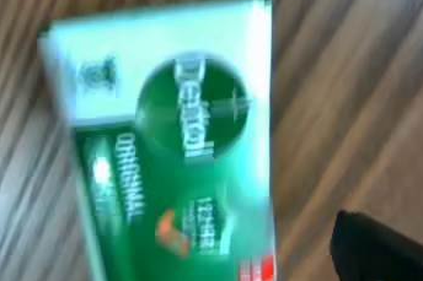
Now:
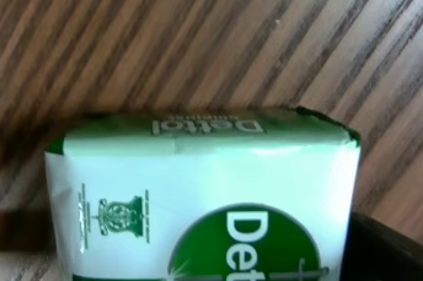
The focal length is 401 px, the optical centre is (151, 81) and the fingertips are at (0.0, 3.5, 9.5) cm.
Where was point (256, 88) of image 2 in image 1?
out of view
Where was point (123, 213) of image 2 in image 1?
[99, 70]
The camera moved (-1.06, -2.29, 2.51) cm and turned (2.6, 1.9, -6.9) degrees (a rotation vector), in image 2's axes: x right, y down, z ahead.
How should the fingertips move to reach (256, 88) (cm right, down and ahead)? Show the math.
Match in image 1: out of view, so can't triangulate
Estimated depth: about 9.1 cm
Right of the camera = (x - centre x) * depth / focal length = (256 - 151) * 9.1 / 401 = 2.4 cm
Down from the camera = (y - centre y) * depth / focal length = (88 - 81) * 9.1 / 401 = 0.2 cm
Offset = (right, down, depth) - fingertips = (2.4, 0.2, 9.1) - (0.0, 3.5, 9.5) = (2.4, -3.3, -0.4) cm
If I closed now, would that point be between the fingertips? no
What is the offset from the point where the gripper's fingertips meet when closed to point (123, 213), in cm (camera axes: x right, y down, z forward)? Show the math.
Match in image 1: (99, 70)
Lens distortion: small
Corrected for the turn = (99, 70) rotated by (-2.6, -1.9, 6.9) degrees = (86, 81)
Disparity in y = 81 - 213 = -132 px
Pixels from centre = 81 - 81 = 0 px
Depth = (focal length * move down - pixels from centre * move ahead) / disparity = (401 * (-2.29) - 0 * 2.51) / (-132) = (-918.29 - 0) / (-132) = -918.29 / (-132) = 7.0 cm
Right of the camera = (x - centre x) * depth / focal length = (123 - 151) * 7.0 / 401 = -0.5 cm
Down from the camera = (y - centre y) * depth / focal length = (213 - 81) * 7.0 / 401 = 2.3 cm
Offset = (right, down, depth) - fingertips = (-0.5, 2.3, 7.0) - (0.0, 3.5, 9.5) = (-0.5, -1.2, -2.5) cm
If I closed now, would that point be between the fingertips? no
